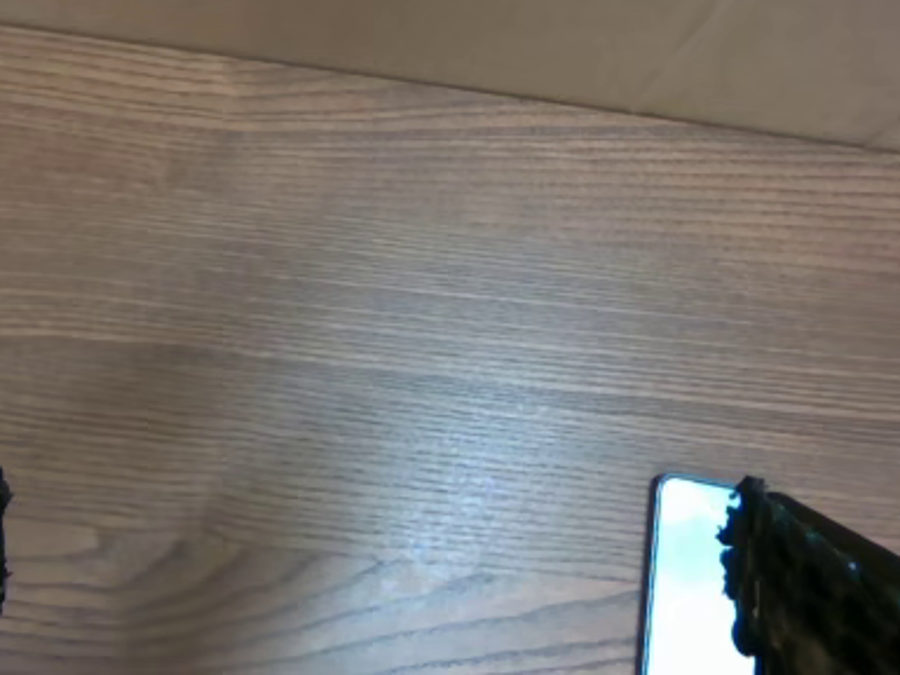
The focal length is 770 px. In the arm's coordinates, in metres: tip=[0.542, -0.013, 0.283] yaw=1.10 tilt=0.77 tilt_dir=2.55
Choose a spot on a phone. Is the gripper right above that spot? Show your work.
Phone: pixel (683, 507)
Where the gripper would land: (303, 505)
Error right in the image: about 0.186 m
Error up in the image: about 0.000 m
Image right, in the arm's axes = (cos(yaw), sin(yaw)) = (cos(1.10), sin(1.10)) = (0.454, 0.891)
Image up, in the arm's axes = (-sin(yaw), cos(yaw)) = (-0.891, 0.454)
Move = error right * image right + error up * image up = 0.186 * (0.454, 0.891) + 0.000 * (-0.891, 0.454) = (0.084, 0.166) m
Goal = tip + move = (0.542, -0.013) + (0.084, 0.166) = (0.626, 0.153) m
Length of the move = sqrt(0.084^2 + 0.166^2) = 0.186 m
Lined up (within 0.02 m)? 0.186 >= 0.02, so no
